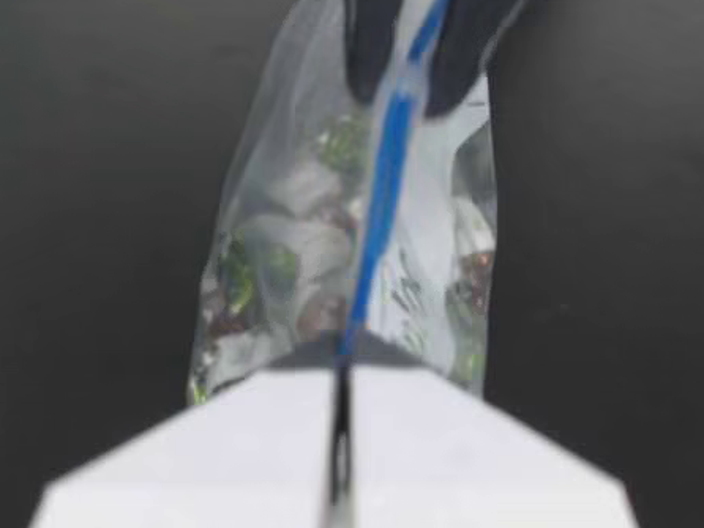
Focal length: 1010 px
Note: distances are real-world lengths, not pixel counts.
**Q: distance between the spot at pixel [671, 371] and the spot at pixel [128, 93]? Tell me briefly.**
20.6 cm

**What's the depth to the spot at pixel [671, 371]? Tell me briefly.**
Depth: 33.0 cm.

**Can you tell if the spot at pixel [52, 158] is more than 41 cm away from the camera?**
no

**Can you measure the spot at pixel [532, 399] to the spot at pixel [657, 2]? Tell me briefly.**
About 21.4 cm.

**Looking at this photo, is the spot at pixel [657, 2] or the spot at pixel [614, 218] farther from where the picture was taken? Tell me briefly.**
The more distant is the spot at pixel [657, 2].

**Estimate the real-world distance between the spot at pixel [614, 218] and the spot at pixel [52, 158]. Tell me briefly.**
About 19.7 cm apart.

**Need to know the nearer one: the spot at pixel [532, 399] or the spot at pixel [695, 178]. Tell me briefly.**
The spot at pixel [532, 399] sits closer.

